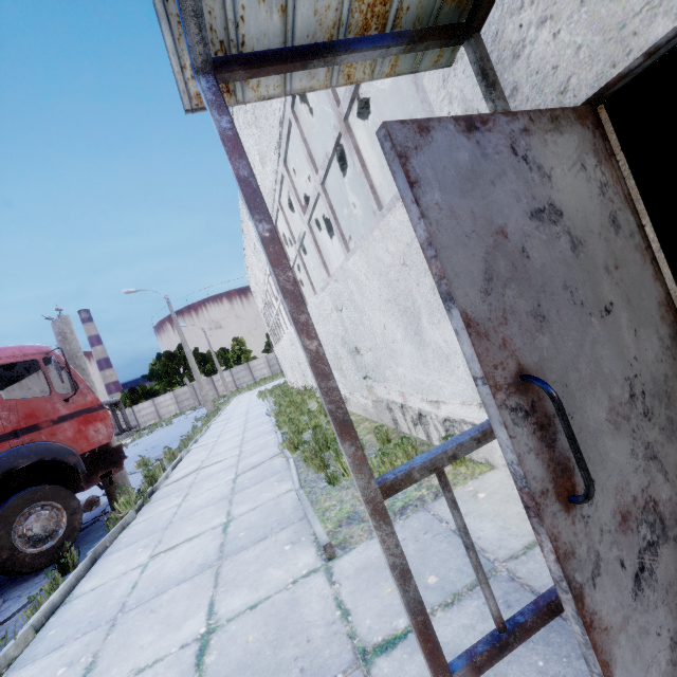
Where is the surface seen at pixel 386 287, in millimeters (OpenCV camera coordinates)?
(572, -609, 4020)

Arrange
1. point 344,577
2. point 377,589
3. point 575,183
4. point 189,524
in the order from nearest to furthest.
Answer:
point 575,183
point 377,589
point 344,577
point 189,524

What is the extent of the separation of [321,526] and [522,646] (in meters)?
1.89

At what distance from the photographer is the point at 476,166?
1.15 metres

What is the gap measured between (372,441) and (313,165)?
14.0ft

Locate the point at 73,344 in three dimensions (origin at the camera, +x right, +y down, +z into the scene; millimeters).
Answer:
(-6269, 138, 8008)

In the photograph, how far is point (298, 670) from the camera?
198 centimetres

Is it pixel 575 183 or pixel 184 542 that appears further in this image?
pixel 184 542

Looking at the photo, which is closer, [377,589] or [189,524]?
[377,589]

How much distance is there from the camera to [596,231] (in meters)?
1.37

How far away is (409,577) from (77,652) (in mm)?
3505

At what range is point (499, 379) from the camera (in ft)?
3.40

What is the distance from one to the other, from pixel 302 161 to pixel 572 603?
35.9ft

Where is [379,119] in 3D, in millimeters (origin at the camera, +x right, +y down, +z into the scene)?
(1132, -6099, 9406)

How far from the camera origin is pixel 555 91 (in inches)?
63.7

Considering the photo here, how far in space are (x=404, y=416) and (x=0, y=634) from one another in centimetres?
546

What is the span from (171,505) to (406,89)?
10.8 metres

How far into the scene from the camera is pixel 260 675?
2.04m

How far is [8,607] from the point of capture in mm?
4531

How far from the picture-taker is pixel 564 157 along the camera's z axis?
137 centimetres

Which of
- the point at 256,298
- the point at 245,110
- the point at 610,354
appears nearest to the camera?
the point at 610,354

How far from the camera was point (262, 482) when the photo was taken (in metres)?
5.51

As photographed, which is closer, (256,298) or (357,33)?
(357,33)
